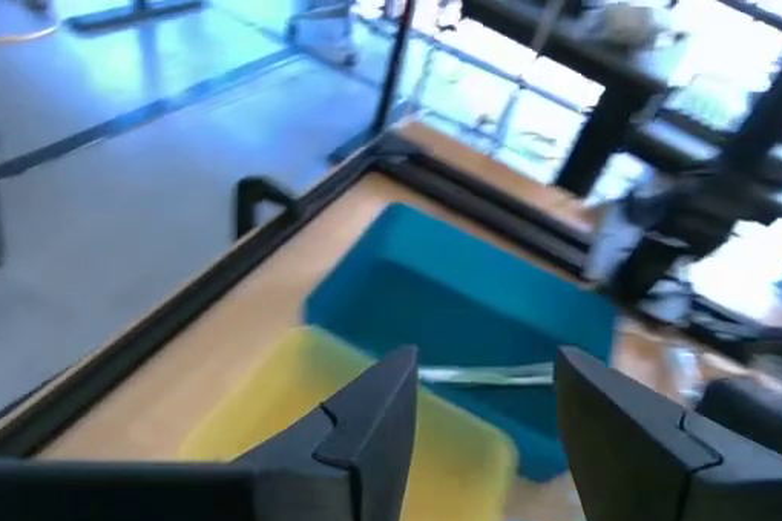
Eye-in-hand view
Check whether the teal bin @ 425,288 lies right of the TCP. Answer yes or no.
no
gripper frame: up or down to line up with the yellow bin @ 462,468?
down
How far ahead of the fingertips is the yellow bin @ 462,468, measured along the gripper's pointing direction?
about 21.8 centimetres
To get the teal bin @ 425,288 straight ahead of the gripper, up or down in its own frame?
down
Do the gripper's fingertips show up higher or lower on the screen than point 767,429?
higher
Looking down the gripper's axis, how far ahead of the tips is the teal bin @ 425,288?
about 39.0 centimetres
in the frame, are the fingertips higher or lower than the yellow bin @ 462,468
higher
